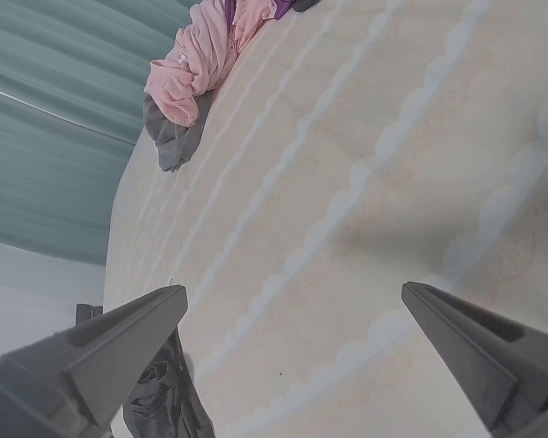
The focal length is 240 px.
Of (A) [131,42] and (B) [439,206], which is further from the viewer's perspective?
(A) [131,42]

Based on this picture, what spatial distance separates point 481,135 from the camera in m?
0.092

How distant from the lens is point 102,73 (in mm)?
1099

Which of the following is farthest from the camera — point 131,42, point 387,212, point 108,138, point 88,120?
point 108,138

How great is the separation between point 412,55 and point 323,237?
14.3cm

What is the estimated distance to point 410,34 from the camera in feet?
0.402

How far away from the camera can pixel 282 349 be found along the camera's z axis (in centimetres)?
17.4

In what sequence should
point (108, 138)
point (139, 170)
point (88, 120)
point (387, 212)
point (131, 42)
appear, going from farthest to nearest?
point (108, 138)
point (88, 120)
point (131, 42)
point (139, 170)
point (387, 212)

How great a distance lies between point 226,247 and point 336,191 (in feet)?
0.461

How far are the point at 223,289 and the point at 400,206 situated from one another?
19.0 centimetres

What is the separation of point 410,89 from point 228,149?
0.223m

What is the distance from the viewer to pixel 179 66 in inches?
12.76

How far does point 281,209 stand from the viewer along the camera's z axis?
200 mm

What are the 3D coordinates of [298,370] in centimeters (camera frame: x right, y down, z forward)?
(1.6, 10.9, 15.9)

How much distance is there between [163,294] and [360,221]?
0.375 feet

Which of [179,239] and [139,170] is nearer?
[179,239]

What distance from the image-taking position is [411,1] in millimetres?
120

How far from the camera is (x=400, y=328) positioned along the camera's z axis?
0.115 meters

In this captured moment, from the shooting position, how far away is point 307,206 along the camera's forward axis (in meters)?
0.179

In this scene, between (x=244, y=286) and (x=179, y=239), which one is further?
(x=179, y=239)

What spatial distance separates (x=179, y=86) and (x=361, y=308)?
38.9cm

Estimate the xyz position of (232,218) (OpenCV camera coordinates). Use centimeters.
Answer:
(-4.5, 0.0, 25.4)

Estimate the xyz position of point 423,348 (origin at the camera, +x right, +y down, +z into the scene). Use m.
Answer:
(0.074, 0.069, 0.104)
